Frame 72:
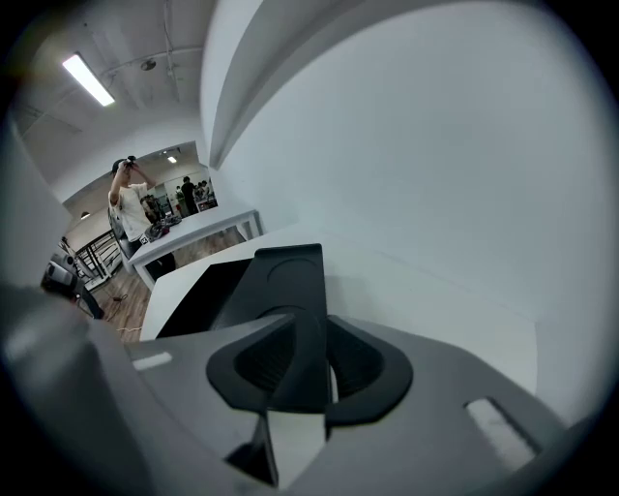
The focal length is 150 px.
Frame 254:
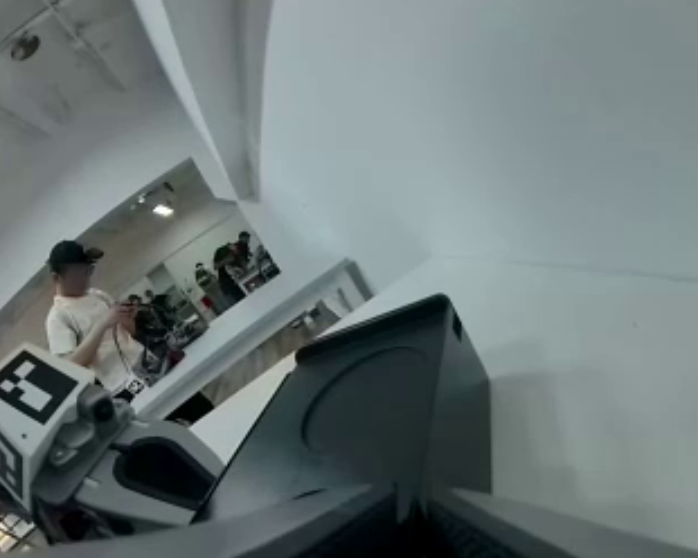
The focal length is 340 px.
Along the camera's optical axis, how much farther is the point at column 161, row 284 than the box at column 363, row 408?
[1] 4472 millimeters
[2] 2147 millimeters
[1] 4472 millimeters
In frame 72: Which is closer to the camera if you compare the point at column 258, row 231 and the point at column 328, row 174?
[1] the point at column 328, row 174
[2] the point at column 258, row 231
[1] the point at column 328, row 174
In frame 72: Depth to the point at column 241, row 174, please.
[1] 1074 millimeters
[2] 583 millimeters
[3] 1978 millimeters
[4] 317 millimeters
[1] 1074 millimeters
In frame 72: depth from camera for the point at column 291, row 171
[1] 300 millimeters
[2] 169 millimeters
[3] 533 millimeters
[3] 533 millimeters
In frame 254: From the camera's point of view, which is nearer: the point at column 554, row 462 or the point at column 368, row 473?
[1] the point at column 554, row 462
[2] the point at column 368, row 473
[2] the point at column 368, row 473
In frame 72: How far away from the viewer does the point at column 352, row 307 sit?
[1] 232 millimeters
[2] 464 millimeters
[1] 232 millimeters
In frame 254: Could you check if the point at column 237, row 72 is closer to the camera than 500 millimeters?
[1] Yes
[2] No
[2] No
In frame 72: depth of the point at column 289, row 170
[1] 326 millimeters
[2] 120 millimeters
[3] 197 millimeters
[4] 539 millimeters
[4] 539 millimeters
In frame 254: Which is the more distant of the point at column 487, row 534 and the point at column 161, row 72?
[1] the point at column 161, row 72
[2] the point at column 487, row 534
[1] the point at column 161, row 72
